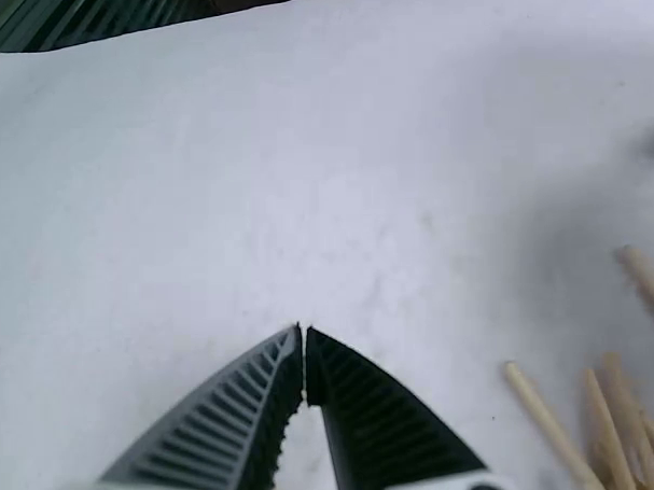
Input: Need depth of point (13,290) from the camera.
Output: 28 centimetres.
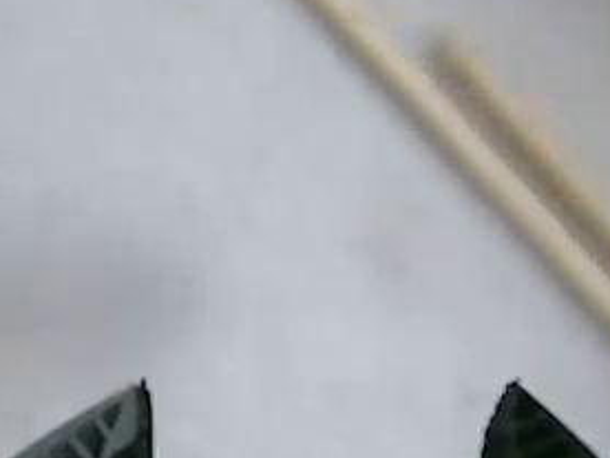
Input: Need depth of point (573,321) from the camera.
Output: 18 centimetres.
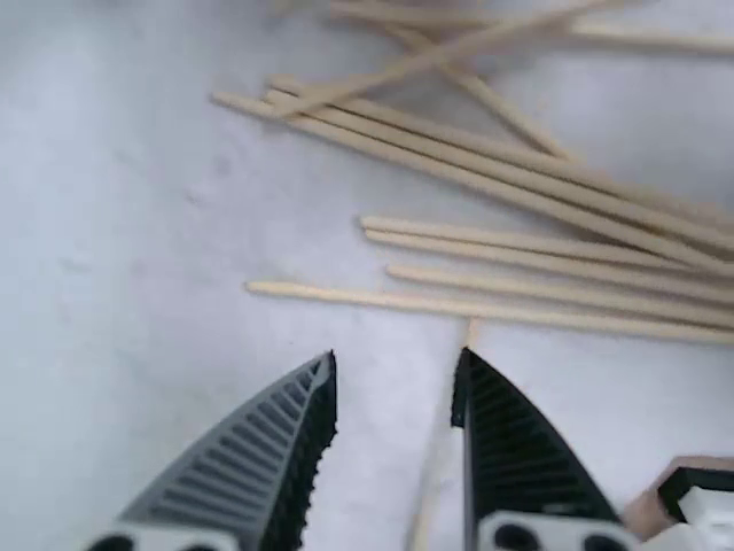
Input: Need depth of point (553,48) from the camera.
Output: 17 centimetres.
